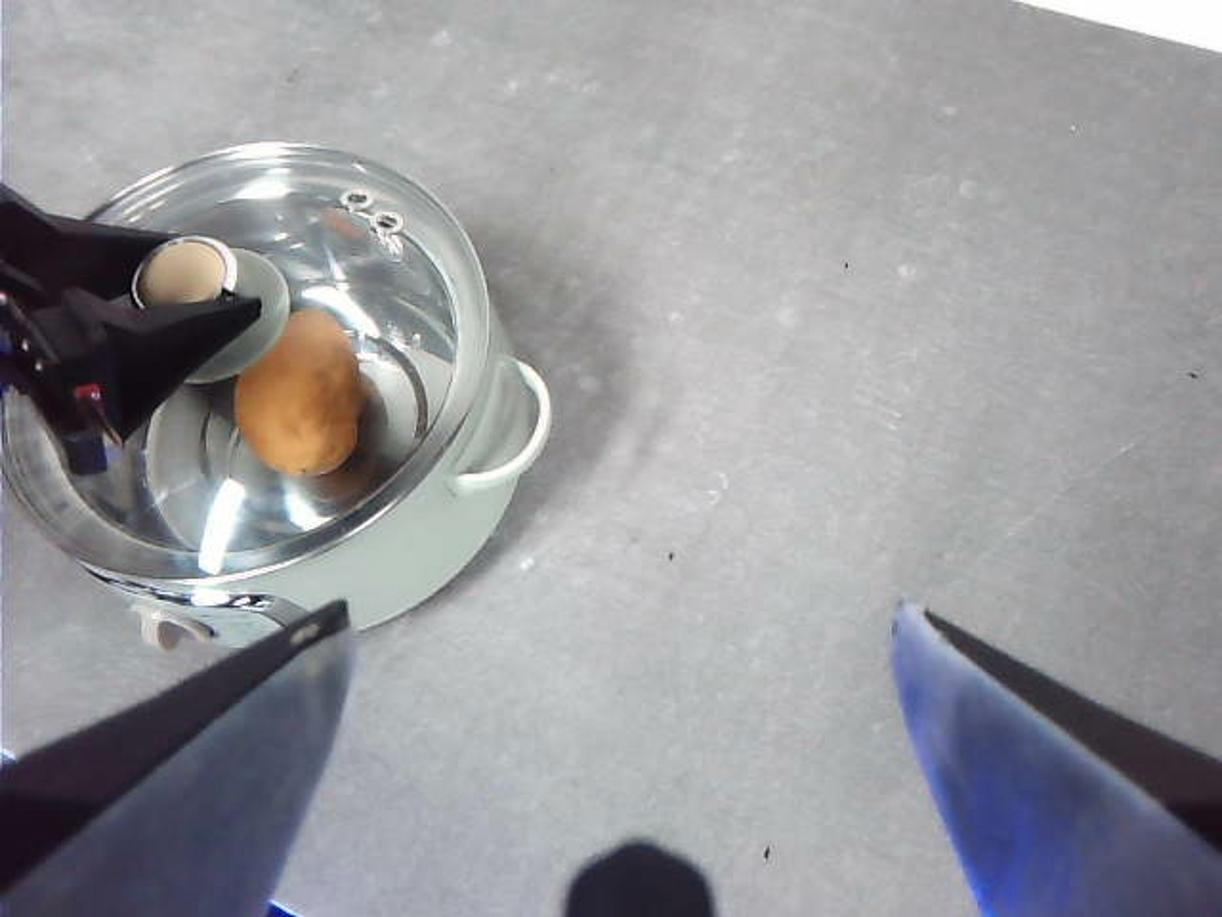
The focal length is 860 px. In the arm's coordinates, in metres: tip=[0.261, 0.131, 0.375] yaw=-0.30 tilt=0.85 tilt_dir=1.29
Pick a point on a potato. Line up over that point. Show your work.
Potato: at (298, 396)
Where the gripper would land: (631, 819)
Offset right in the picture ≈ -0.173 m
Offset up in the picture ≈ 0.191 m
Picture right, in the arm's axes = (cos(yaw), sin(yaw)) = (cos(-0.30), sin(-0.30)) = (0.955, -0.296)
Picture up, in the arm's axes = (-sin(yaw), cos(yaw)) = (0.296, 0.955)
Move = offset right × picture right + offset up × picture up = -0.173 × (0.955, -0.296) + 0.191 × (0.296, 0.955) = (-0.109, 0.234) m
Goal = tip + move = (0.261, 0.131) + (-0.109, 0.234) = (0.152, 0.365) m
Length of the move = √((-0.109)² + 0.234²) = 0.258 m
Lined up before the move (within 0.02 m)? 0.258 ≥ 0.02, so no
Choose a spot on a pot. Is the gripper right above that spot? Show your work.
Pot: at (411, 545)
Where the gripper would land: (631, 819)
Offset right in the picture ≈ -0.109 m
Offset up in the picture ≈ 0.116 m
Picture right, in the arm's axes = (cos(yaw), sin(yaw)) = (cos(-0.30), sin(-0.30)) = (0.955, -0.296)
Picture up, in the arm's axes = (-sin(yaw), cos(yaw)) = (0.296, 0.955)
Move = offset right × picture right + offset up × picture up = -0.109 × (0.955, -0.296) + 0.116 × (0.296, 0.955) = (-0.070, 0.143) m
Goal = tip + move = (0.261, 0.131) + (-0.070, 0.143) = (0.191, 0.274) m
Length of the move = √((-0.070)² + 0.143²) = 0.159 m
Lined up (within 0.02 m)? 0.159 ≥ 0.02, so no
